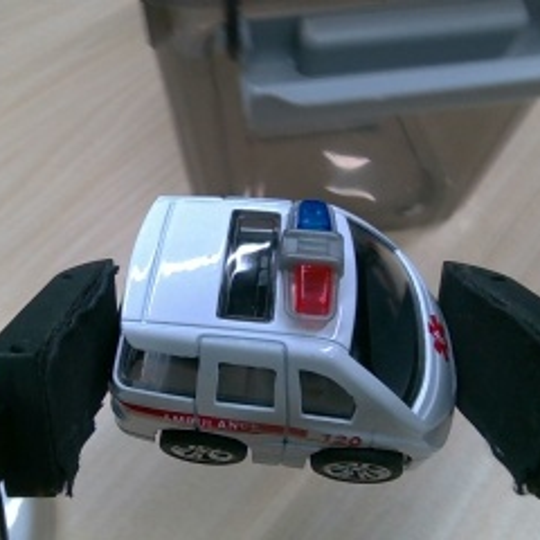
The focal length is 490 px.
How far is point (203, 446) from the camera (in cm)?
8.6
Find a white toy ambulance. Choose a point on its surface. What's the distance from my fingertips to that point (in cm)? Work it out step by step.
Where the fingertips would meet: pixel (278, 302), depth ~ 11.4 cm
White toy ambulance: pixel (284, 365), depth ~ 7.7 cm
Forward = object depth - fingertip depth = 7.7 - 11.4 = -3.7 cm
Right of the fingertips ~ -0.2 cm
Down from the fingertips ~ 0.7 cm
Straight-line distance = sqrt(forward**2 + right**2 + down**2) = sqrt((-3.7)**2 + (-0.2)**2 + 0.7**2) = 3.8 cm
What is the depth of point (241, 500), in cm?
16.9
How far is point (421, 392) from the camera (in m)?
0.081
